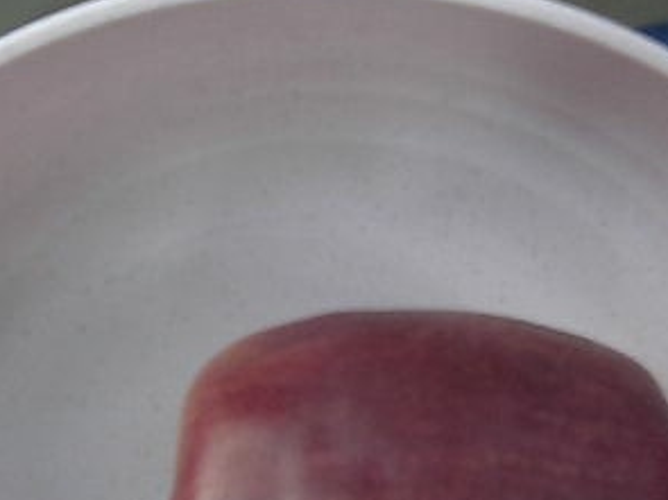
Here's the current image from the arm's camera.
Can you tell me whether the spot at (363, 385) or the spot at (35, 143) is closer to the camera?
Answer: spot at (363, 385)
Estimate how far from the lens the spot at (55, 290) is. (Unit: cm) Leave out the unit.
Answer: 16.8
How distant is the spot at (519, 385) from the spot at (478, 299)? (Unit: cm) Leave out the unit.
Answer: 5.0
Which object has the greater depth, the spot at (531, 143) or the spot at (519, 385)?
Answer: spot at (531, 143)
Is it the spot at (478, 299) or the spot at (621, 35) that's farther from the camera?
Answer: spot at (478, 299)
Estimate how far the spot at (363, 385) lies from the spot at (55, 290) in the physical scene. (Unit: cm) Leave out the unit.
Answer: 6.9
